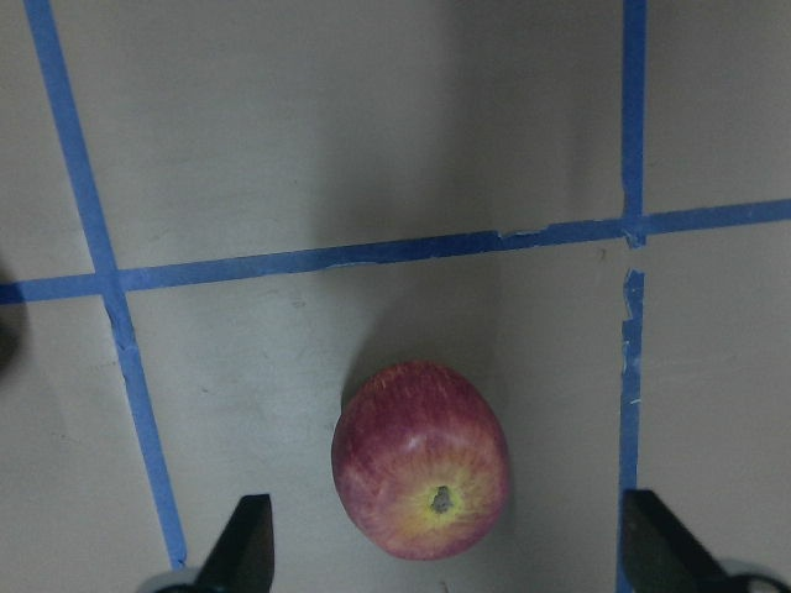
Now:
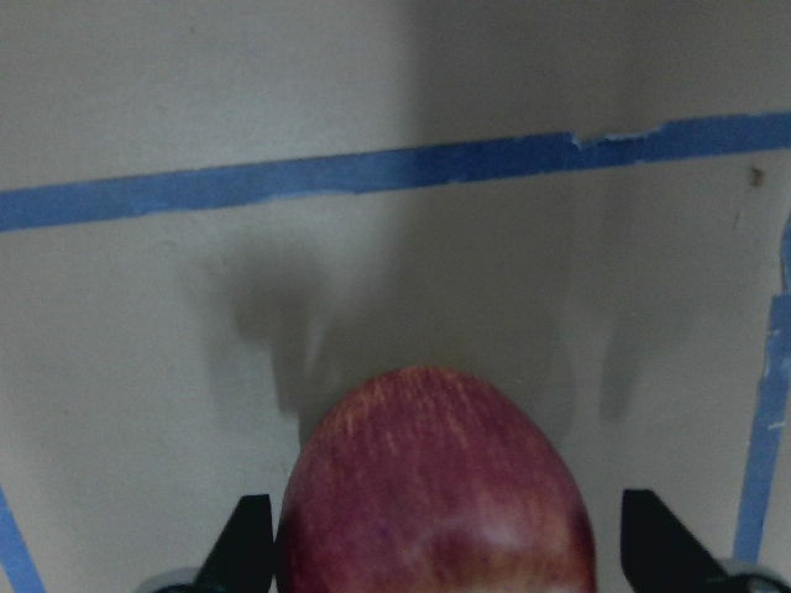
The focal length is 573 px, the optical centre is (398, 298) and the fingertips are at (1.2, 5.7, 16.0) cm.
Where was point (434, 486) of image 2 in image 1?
[429, 412]
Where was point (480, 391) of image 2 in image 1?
[455, 375]
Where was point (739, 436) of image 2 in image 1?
[612, 408]
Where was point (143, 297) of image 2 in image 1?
[257, 320]
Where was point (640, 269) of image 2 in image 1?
[541, 306]
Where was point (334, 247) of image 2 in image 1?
[367, 293]
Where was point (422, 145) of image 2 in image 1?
[415, 238]
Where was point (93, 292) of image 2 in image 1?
[229, 318]
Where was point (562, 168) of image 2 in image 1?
[493, 250]
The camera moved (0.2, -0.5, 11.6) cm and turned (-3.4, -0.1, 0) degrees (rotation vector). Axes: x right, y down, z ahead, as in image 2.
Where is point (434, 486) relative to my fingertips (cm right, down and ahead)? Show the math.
In image 1: (429, 412)
Lens distortion: small
Without the rotation = (429, 412) rotated by (3.4, 0.1, 0) degrees = (430, 377)
Parallax in y = 377 − 486 = -109 px
Pixels from centre = 377 − 298 = 79 px
Depth = (focal length × move down − pixels from centre × move ahead) / parallax = (573 × (-0.5) − 79 × 11.6) / (-109) = (-286.5 − 916.4) / (-109) = -1202.9 / (-109) = 11.0 cm
Right of the camera = (x − centre x) × depth / focal length = (434 − 398) × 11.0 / 573 = 0.7 cm
Down from the camera = (y − centre y) × depth / focal length = (486 − 298) × 11.0 / 573 = 3.6 cm
Offset = (right, down, depth) − fingertips = (0.7, 3.6, 11.0) − (1.2, 5.7, 16.0) = (-0.5, -2.1, -5.0) cm
Between the fingers? no
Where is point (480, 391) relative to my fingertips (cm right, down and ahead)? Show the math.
In image 1: (455, 375)
Lens distortion: small
Without the rotation = (455, 375) rotated by (3.4, 0.1, 0) degrees = (456, 341)
Parallax in y = 341 − 391 = -50 px
Pixels from centre = 341 − 298 = 43 px
Depth = (focal length × move down − pixels from centre × move ahead) / parallax = (573 × (-0.5) − 43 × 11.6) / (-50) = (-286.5 − 498.8) / (-50) = -785.3 / (-50) = 15.7 cm
Right of the camera = (x − centre x) × depth / focal length = (480 − 398) × 15.7 / 573 = 2.2 cm
Down from the camera = (y − centre y) × depth / focal length = (391 − 298) × 15.7 / 573 = 2.5 cm
Offset = (right, down, depth) − fingertips = (2.2, 2.5, 15.7) − (1.2, 5.7, 16.0) = (1.0, -3.2, -0.3) cm
Between the fingers? no
